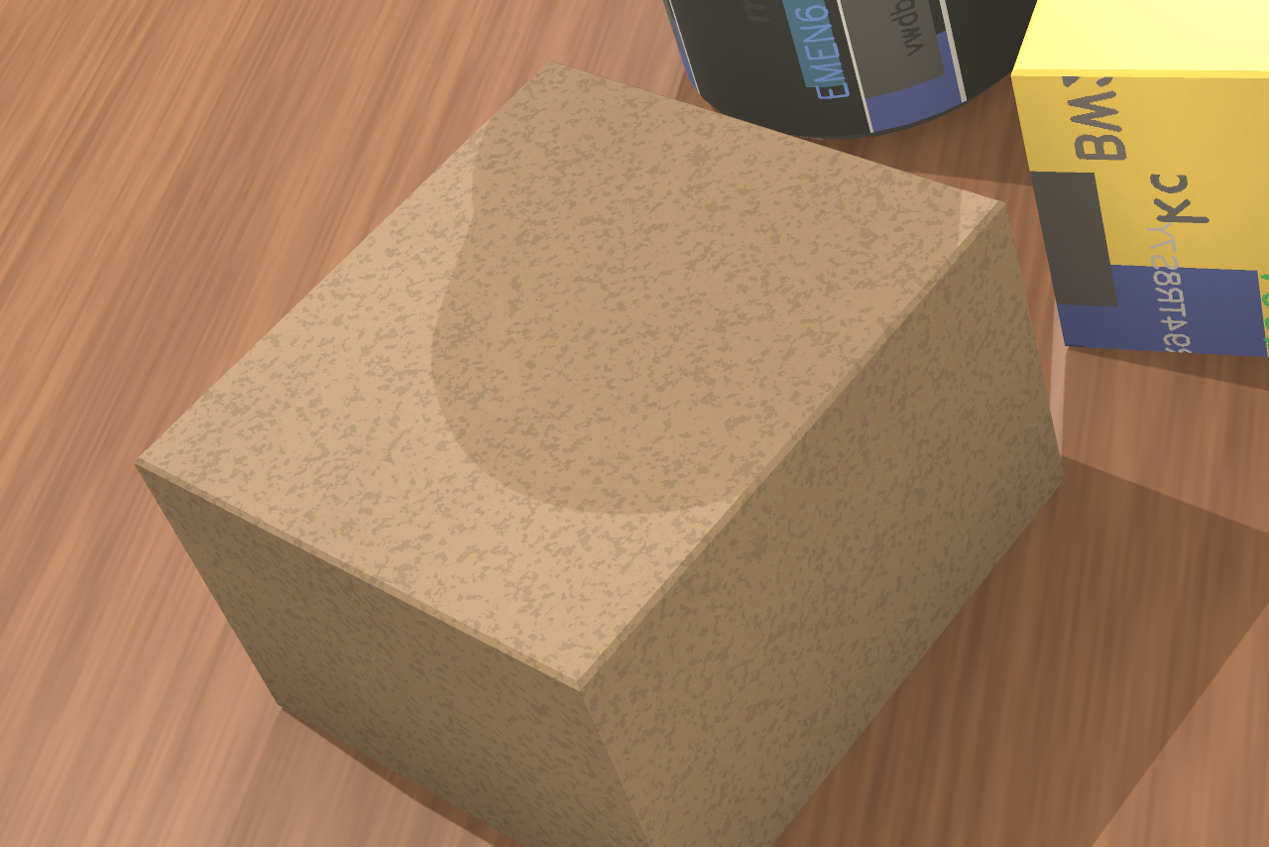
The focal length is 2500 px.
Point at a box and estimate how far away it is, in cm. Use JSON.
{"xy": [622, 466], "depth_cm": 34.9}
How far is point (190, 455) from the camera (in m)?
0.375
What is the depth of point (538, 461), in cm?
35.4
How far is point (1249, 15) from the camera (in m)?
0.382
